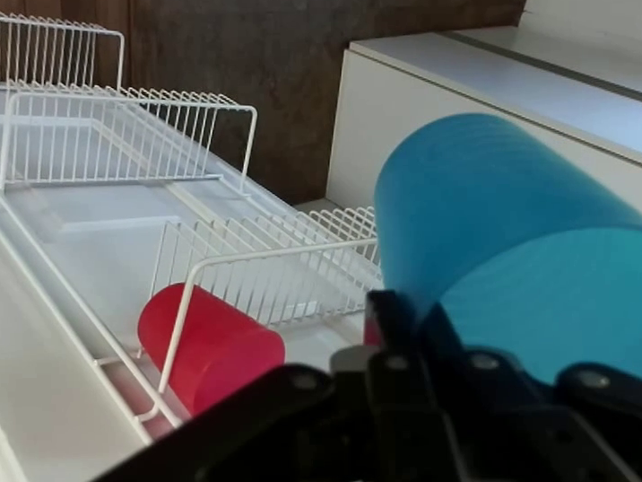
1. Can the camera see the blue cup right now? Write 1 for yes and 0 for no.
1
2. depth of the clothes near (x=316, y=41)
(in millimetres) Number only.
no clothes in view
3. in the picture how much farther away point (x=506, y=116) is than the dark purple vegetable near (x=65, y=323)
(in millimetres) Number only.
no dark purple vegetable visible
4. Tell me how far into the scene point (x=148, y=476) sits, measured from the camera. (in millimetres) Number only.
93
